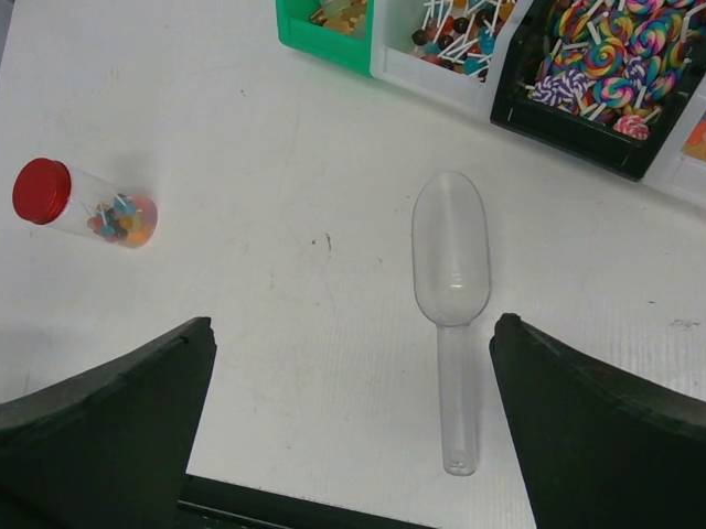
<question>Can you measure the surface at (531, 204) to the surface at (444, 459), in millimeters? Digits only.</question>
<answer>215</answer>
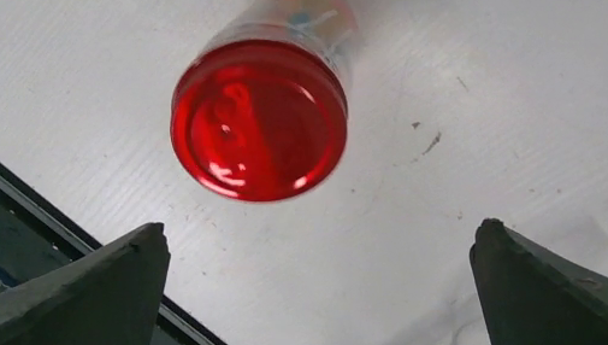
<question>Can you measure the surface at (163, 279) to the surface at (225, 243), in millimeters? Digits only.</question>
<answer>228</answer>
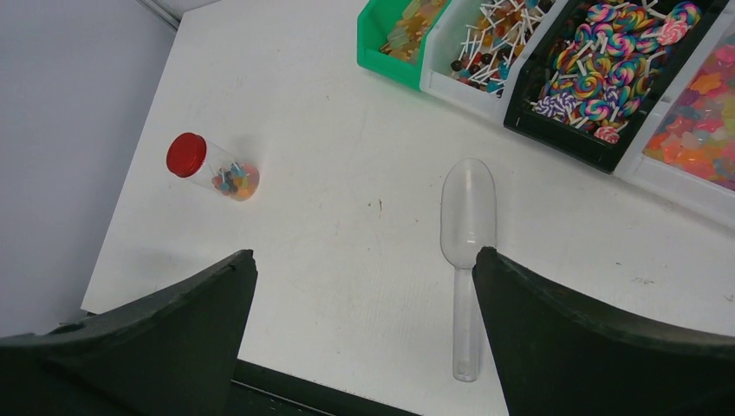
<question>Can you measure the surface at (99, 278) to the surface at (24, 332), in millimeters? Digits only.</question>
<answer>159</answer>
